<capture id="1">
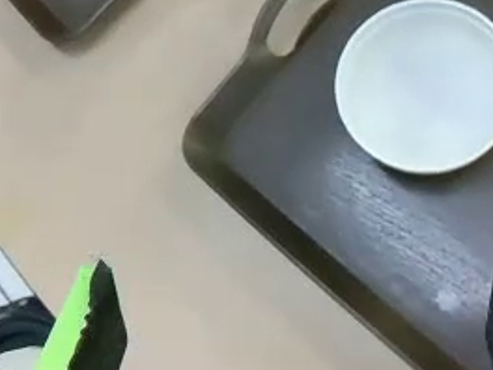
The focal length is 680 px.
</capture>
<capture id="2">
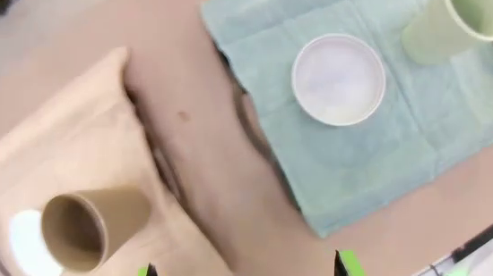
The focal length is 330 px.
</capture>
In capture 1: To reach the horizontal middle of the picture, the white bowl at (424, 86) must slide left.
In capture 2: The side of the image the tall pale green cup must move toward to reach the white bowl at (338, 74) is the left.
